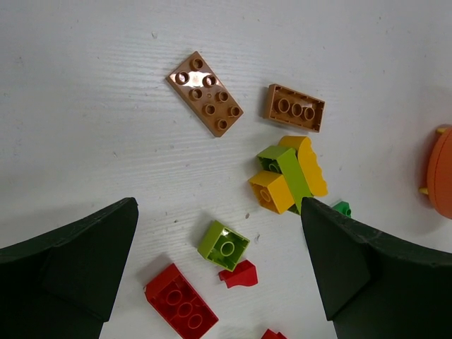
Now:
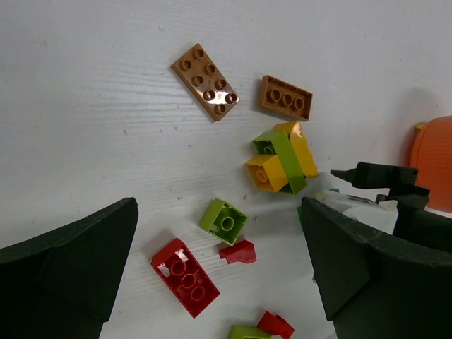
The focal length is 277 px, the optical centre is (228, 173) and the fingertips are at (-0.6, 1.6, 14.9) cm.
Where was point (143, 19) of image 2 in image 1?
[133, 25]
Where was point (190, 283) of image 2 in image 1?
[186, 312]
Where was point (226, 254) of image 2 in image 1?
[226, 278]
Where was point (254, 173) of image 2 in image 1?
[258, 192]
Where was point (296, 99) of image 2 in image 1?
[306, 108]
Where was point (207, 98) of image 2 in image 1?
[206, 113]
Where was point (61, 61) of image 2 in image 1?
[40, 78]
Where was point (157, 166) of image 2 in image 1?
[151, 189]
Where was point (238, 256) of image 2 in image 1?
[238, 279]
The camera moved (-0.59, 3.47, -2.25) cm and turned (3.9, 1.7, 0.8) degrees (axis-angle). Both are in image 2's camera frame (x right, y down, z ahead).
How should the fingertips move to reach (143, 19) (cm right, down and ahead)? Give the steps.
In image 1: (133, 25)
Lens distortion: small
Without the rotation = (133, 25) rotated by (-3.9, -1.7, -0.8) degrees = (125, 48)
Disparity in y = 48 - 19 = 29 px
Pixels from centre = 48 - 173 = -125 px
Depth = (focal length * move down - pixels from centre * move ahead) / disparity = (277 * 3.47 - (-125) * (-2.25)) / 29 = (961.19 - 281.25) / 29 = 679.94 / 29 = 23.4 cm
Right of the camera: about -7.2 cm
Down from the camera: about -13.2 cm
Offset = (right, down, depth) - fingertips = (-7.2, -13.2, 23.4) - (-0.6, 1.6, 14.9) = (-6.6, -14.8, 8.5) cm
Between the fingers? no
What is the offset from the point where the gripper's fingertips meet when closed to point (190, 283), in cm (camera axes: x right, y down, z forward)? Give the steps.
In image 1: (186, 312)
Lens distortion: small
Without the rotation = (186, 312) rotated by (-3.9, -1.7, -0.8) degrees = (178, 338)
Disparity in y = 338 - 283 = 55 px
Pixels from centre = 338 - 173 = 165 px
Depth = (focal length * move down - pixels from centre * move ahead) / disparity = (277 * 3.47 - 165 * (-2.25)) / 55 = (961.19 - (-371.25)) / 55 = 1332.44 / 55 = 24.2 cm
Right of the camera = (x - centre x) * depth / focal length = (190 - 228) * 24.2 / 277 = -3.3 cm
Down from the camera = (y - centre y) * depth / focal length = (283 - 173) * 24.2 / 277 = 9.6 cm
Offset = (right, down, depth) - fingertips = (-3.3, 9.6, 24.2) - (-0.6, 1.6, 14.9) = (-2.7, 8.0, 9.3) cm
Between the fingers? no
